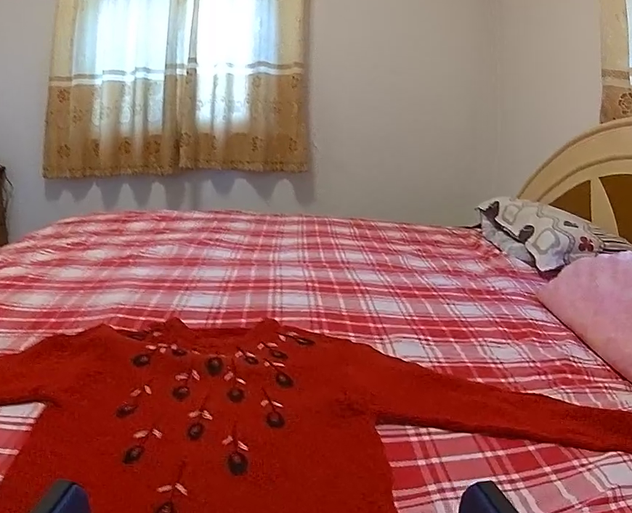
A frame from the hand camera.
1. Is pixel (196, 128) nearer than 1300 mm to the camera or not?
No.
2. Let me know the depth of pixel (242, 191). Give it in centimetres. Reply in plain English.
In camera coordinates, pixel (242, 191) has a depth of 238.1 cm.
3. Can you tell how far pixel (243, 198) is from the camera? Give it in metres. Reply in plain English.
Pixel (243, 198) lies at roughly 2.393 m from the camera.
